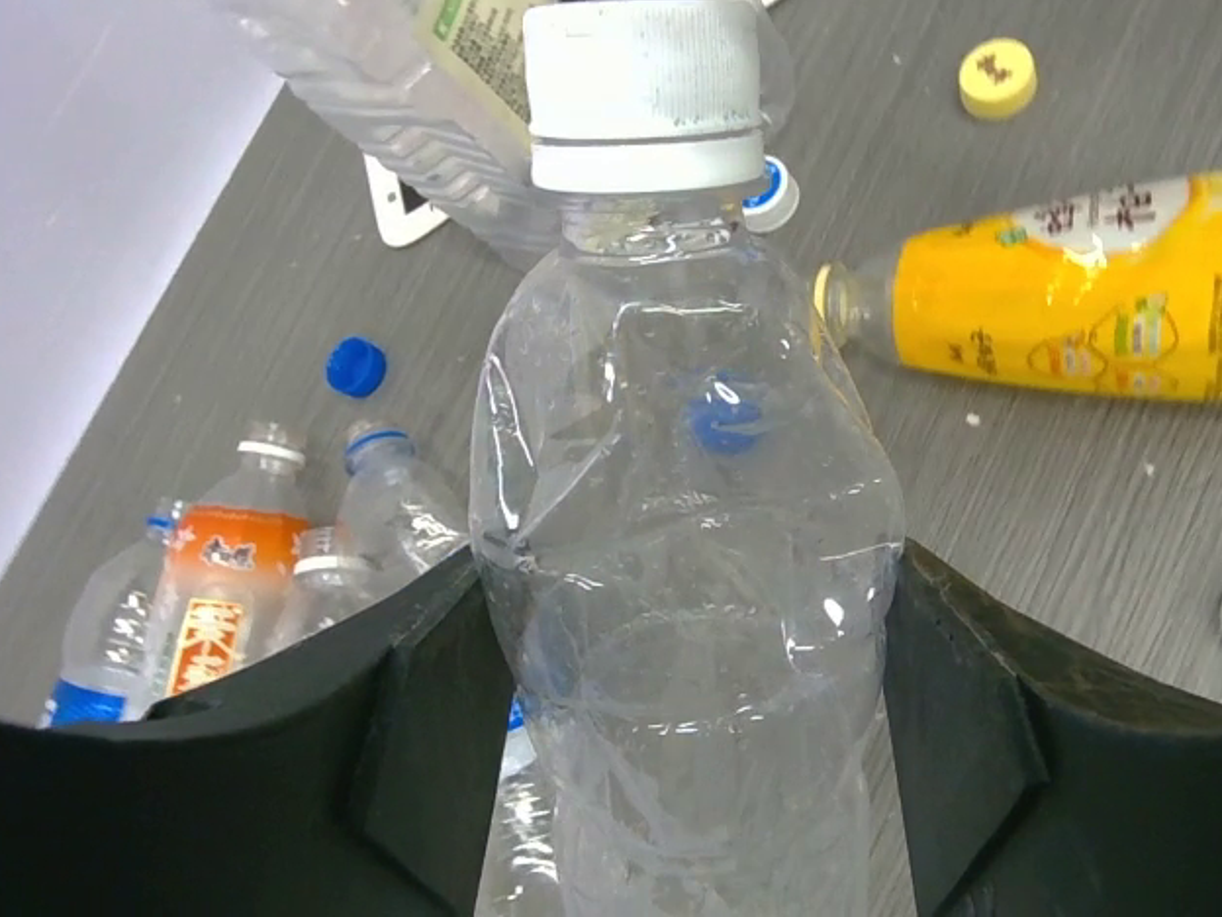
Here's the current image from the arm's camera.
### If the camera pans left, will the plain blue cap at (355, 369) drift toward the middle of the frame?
Yes

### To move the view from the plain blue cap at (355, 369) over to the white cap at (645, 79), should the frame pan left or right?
Right

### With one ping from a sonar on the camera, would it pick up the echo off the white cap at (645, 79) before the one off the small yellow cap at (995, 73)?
Yes

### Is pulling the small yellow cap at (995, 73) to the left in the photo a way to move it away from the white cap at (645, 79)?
No

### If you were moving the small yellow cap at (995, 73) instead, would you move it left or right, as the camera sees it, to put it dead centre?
Left

